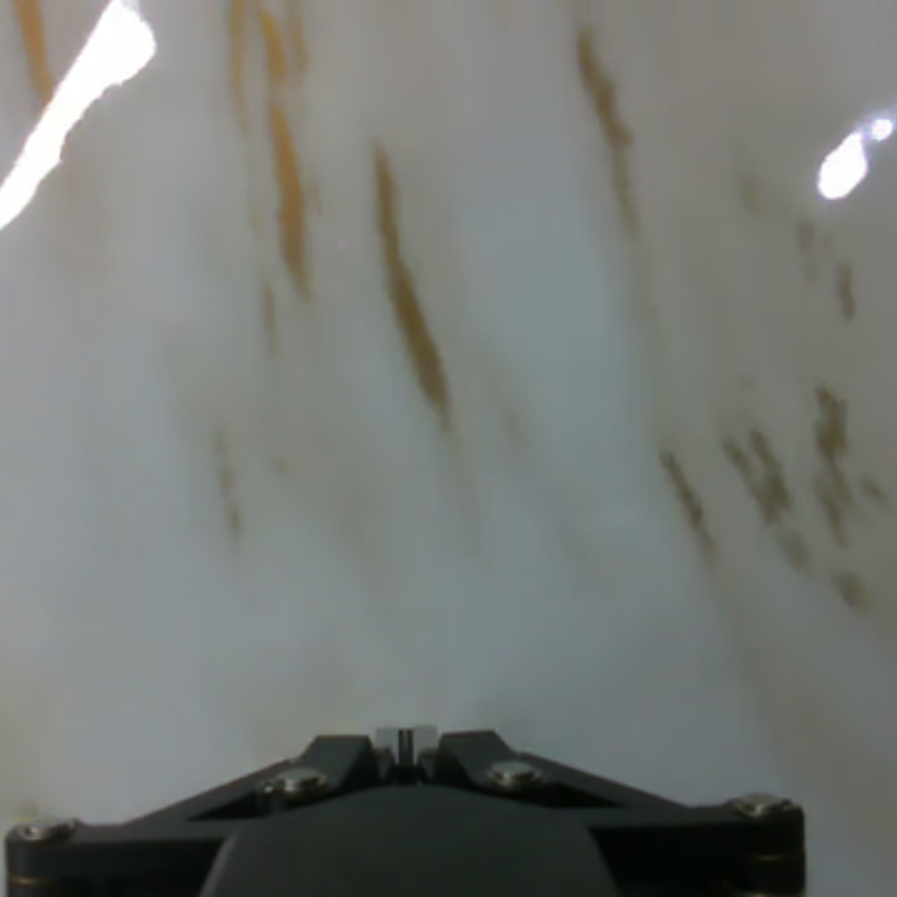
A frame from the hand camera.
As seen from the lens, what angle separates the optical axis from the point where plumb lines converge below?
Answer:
6°.
